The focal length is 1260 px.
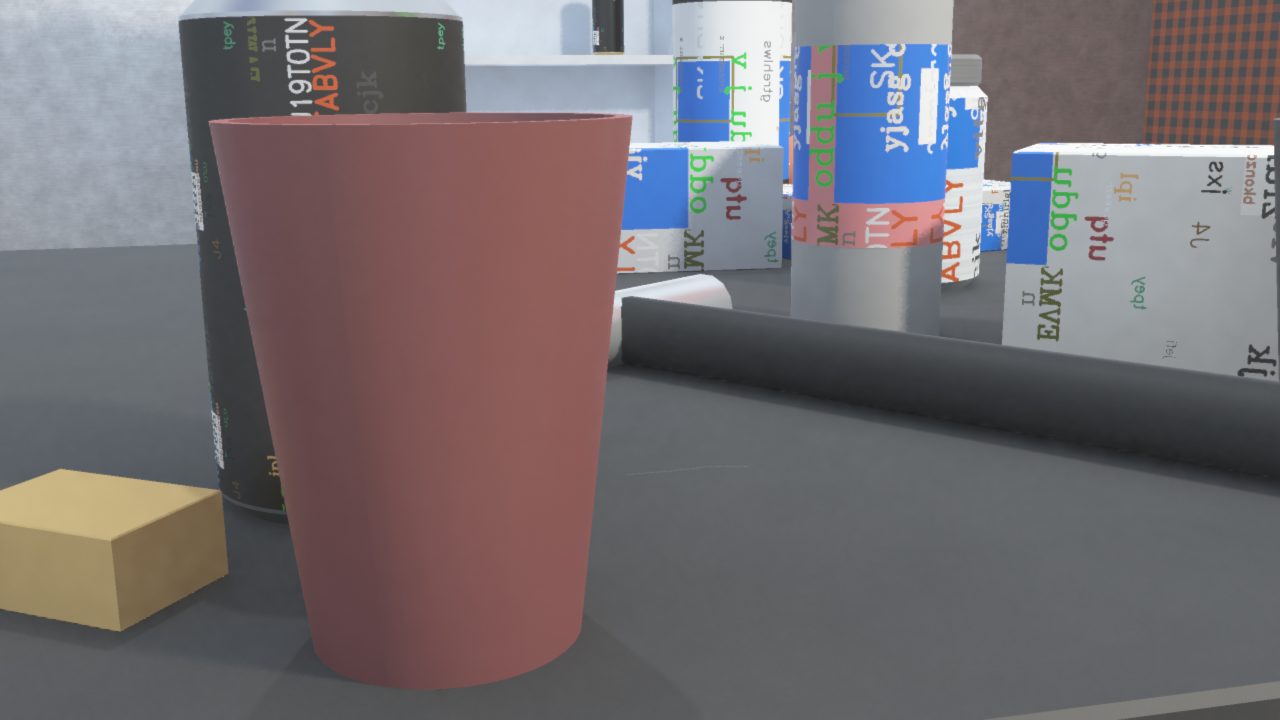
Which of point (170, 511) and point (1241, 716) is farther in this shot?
point (170, 511)

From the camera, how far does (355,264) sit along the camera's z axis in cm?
19.4

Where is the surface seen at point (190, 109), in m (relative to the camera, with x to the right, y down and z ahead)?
(-0.103, -0.057, 0.288)

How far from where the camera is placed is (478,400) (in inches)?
7.98

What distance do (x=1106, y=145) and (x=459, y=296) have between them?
0.359 meters

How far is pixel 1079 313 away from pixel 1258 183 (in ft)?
0.234

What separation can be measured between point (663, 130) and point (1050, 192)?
1.866m

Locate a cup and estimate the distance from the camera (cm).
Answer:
(432, 372), 19.9 cm

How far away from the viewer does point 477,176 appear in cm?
19.1

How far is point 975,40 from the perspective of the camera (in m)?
4.385

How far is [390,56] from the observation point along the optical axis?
0.278m

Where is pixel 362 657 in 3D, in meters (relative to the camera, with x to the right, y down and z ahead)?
(-0.048, 0.052, 0.219)

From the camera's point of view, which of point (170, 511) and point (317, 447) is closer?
point (317, 447)

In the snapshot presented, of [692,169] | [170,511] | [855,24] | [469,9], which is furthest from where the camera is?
[469,9]

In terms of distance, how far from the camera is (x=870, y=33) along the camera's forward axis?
1.509 ft

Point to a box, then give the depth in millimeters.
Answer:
[702,207], 683 millimeters

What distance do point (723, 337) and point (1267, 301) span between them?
183 mm

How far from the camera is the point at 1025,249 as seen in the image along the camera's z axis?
45.2 cm

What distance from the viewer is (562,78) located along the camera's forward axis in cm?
222.8
